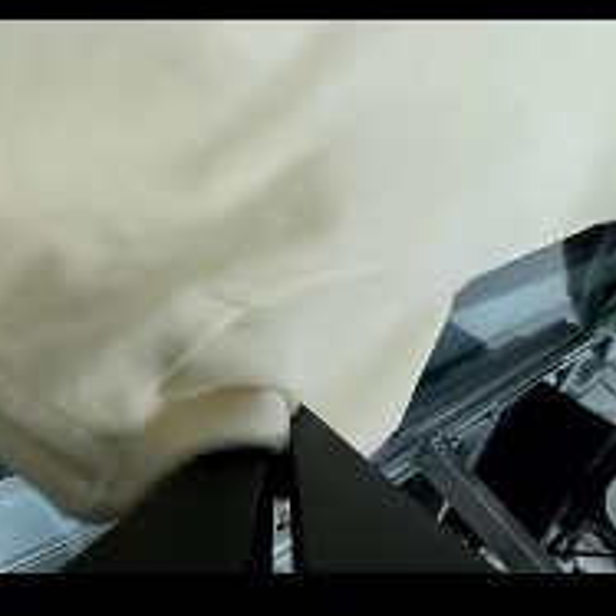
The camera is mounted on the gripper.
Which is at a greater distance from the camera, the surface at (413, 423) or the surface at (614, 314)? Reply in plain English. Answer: I think the surface at (614, 314).
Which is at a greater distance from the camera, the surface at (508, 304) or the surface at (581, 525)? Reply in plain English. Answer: I think the surface at (581, 525).
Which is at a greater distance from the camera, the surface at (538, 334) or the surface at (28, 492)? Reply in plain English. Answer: I think the surface at (538, 334).
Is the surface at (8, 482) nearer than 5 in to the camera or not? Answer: no
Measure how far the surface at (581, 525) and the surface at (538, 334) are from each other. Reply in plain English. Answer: My estimate is 6.0 in.
